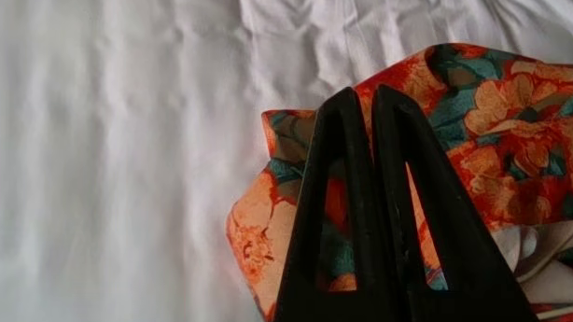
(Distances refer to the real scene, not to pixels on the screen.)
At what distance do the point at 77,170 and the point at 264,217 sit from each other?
0.561 feet

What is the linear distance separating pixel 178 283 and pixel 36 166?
0.150 m

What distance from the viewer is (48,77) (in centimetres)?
52.3

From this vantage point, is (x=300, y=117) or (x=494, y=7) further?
(x=494, y=7)

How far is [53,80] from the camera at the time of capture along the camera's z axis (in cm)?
52.2

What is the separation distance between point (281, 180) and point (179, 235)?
0.347 feet

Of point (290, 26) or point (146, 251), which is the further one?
point (290, 26)

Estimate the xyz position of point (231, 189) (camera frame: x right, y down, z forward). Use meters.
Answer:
(-0.043, 0.023, 0.488)

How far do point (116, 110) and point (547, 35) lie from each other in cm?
39.8

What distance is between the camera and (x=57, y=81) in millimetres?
521

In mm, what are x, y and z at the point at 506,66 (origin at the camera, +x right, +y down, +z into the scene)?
(185, -79, 496)

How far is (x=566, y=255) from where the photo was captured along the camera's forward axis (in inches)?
17.57

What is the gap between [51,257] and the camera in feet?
1.530

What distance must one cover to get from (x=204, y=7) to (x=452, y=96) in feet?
0.784

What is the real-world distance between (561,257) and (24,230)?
409 mm

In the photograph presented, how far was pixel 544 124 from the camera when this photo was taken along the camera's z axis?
1.516 ft

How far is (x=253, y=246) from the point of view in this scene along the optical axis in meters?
0.421

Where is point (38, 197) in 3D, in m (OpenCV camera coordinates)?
(-0.194, 0.028, 0.482)

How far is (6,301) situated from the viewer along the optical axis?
0.456m

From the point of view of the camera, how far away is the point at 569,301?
437 mm

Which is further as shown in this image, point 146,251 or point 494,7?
point 494,7
